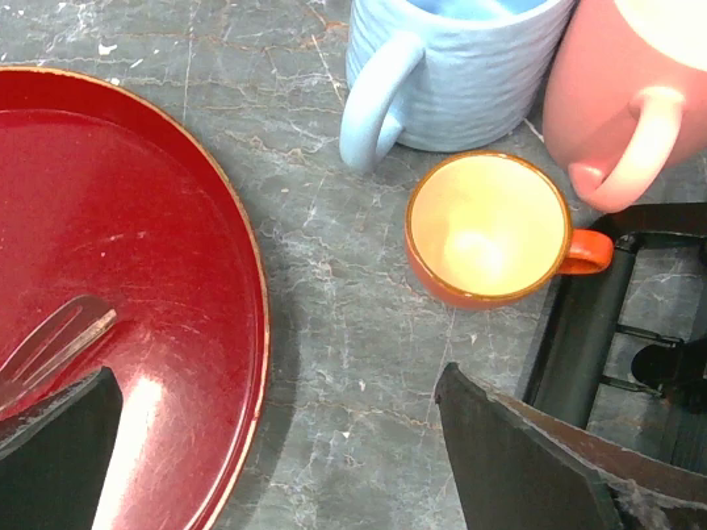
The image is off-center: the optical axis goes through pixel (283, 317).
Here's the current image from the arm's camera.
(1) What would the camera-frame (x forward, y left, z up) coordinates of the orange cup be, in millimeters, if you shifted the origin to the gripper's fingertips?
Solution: [78, -86, 48]
